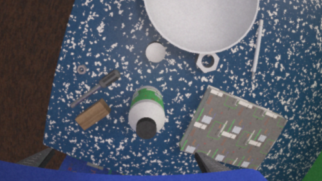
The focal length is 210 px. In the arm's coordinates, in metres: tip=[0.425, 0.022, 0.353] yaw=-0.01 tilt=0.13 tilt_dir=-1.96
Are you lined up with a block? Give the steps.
Block: at (93, 114)
Spot straight below the gripper: (140, 68)
Gap right in the picture: about -0.090 m
Gap up in the picture: about -0.088 m
Picture right, in the arm's axes = (cos(yaw), sin(yaw)) = (cos(-0.01), sin(-0.01)) = (1.000, -0.010)
Picture up, in the arm's axes = (-sin(yaw), cos(yaw)) = (0.010, 1.000)
Move = gap right * picture right + gap up * picture up = -0.090 * (1.000, -0.010) + (-0.088) * (0.010, 1.000) = (-0.091, -0.087) m
New position = tip + move = (0.425, 0.022) + (-0.091, -0.087) = (0.334, -0.065) m
Length of the move = sqrt((-0.091)^2 + (-0.087)^2) = 0.126 m
Lined up (within 0.02 m)? 0.126 >= 0.02, so no
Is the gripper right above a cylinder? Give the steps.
Cylinder: at (155, 51)
Spot straight below the gripper: (140, 68)
Gap right in the picture: about 0.026 m
Gap up in the picture: about 0.037 m
Picture right, in the arm's axes = (cos(yaw), sin(yaw)) = (cos(-0.01), sin(-0.01)) = (1.000, -0.010)
Picture up, in the arm's axes = (-sin(yaw), cos(yaw)) = (0.010, 1.000)
Move = gap right * picture right + gap up * picture up = 0.026 * (1.000, -0.010) + 0.037 * (0.010, 1.000) = (0.026, 0.037) m
New position = tip + move = (0.425, 0.022) + (0.026, 0.037) = (0.451, 0.059) m
Length of the move = sqrt(0.026^2 + 0.037^2) = 0.045 m
Lined up (within 0.02 m)? 0.045 >= 0.02, so no
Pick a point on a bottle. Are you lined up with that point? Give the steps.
Bottle: at (147, 112)
Spot straight below the gripper: (140, 68)
Gap right in the picture: about 0.014 m
Gap up in the picture: about -0.044 m
Picture right, in the arm's axes = (cos(yaw), sin(yaw)) = (cos(-0.01), sin(-0.01)) = (1.000, -0.010)
Picture up, in the arm's axes = (-sin(yaw), cos(yaw)) = (0.010, 1.000)
Move = gap right * picture right + gap up * picture up = 0.014 * (1.000, -0.010) + (-0.044) * (0.010, 1.000) = (0.014, -0.044) m
New position = tip + move = (0.425, 0.022) + (0.014, -0.044) = (0.439, -0.022) m
Length of the move = sqrt(0.014^2 + (-0.044)^2) = 0.046 m
Lined up (within 0.02 m)? 0.046 >= 0.02, so no
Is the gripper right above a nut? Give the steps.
Nut: at (79, 69)
Spot straight below the gripper: (140, 68)
Gap right in the picture: about -0.117 m
Gap up in the picture: about -0.003 m
Picture right, in the arm's axes = (cos(yaw), sin(yaw)) = (cos(-0.01), sin(-0.01)) = (1.000, -0.010)
Picture up, in the arm's axes = (-sin(yaw), cos(yaw)) = (0.010, 1.000)
Move = gap right * picture right + gap up * picture up = -0.117 * (1.000, -0.010) + (-0.003) * (0.010, 1.000) = (-0.117, -0.002) m
New position = tip + move = (0.425, 0.022) + (-0.117, -0.002) = (0.308, 0.020) m
Length of the move = sqrt((-0.117)^2 + (-0.002)^2) = 0.117 m
Lined up (within 0.02 m)? 0.117 >= 0.02, so no
